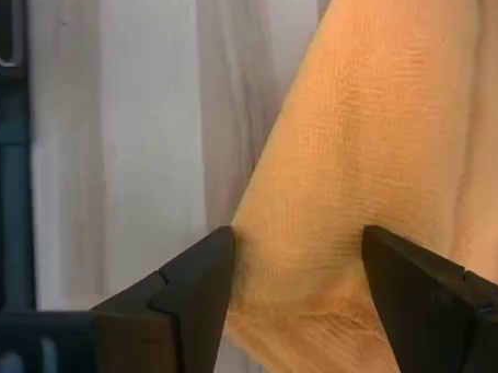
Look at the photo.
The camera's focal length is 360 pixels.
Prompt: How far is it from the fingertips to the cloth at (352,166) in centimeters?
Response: 3.1

